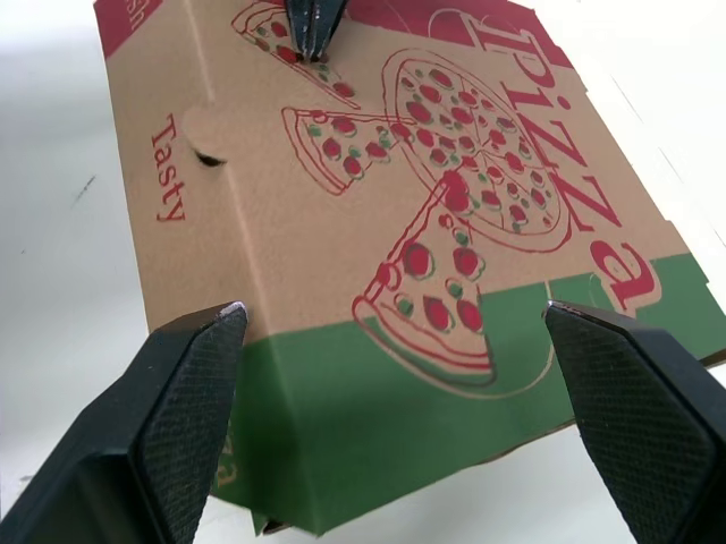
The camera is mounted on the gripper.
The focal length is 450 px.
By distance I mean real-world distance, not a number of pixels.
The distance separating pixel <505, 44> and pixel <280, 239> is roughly 18.0 cm.
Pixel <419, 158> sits 15.9 cm from the camera.
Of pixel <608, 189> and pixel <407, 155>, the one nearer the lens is pixel <407, 155>.
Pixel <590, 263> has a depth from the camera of 17.6 cm.
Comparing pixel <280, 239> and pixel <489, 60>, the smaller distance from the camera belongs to pixel <280, 239>.
